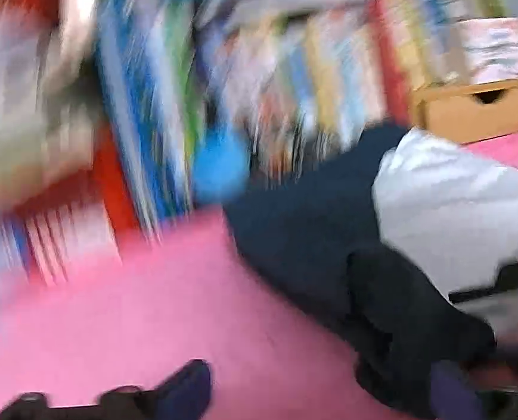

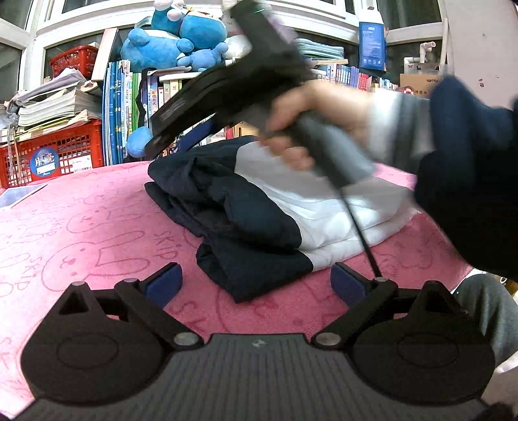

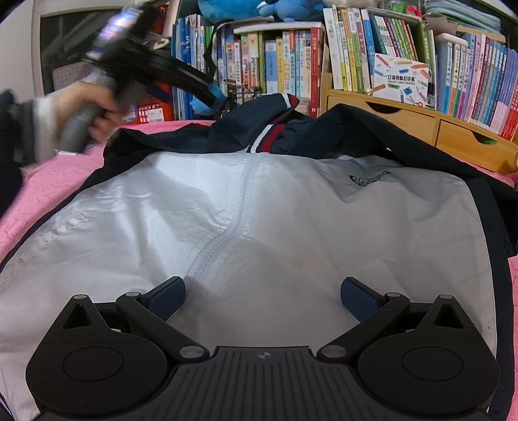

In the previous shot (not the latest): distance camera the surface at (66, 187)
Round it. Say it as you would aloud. thirty-seven centimetres
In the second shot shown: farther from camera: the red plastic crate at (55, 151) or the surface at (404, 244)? the red plastic crate at (55, 151)
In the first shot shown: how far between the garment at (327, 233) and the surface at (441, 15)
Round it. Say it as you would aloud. forty-seven centimetres
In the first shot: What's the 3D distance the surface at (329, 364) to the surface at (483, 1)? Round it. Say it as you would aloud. sixty-two centimetres
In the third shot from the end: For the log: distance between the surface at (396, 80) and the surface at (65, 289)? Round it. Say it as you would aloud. forty-five centimetres
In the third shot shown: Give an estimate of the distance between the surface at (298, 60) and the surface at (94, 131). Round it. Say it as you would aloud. forty-three centimetres
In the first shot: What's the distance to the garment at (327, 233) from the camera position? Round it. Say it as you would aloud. twenty-nine centimetres
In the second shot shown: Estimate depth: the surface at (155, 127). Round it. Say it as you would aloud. eighteen centimetres
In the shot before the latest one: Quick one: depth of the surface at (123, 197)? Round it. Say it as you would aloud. thirty-one centimetres
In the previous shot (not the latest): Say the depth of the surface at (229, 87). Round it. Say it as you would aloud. sixteen centimetres
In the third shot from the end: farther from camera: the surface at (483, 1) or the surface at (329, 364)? the surface at (483, 1)
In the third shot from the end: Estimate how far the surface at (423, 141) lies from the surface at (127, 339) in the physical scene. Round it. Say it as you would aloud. twenty-nine centimetres
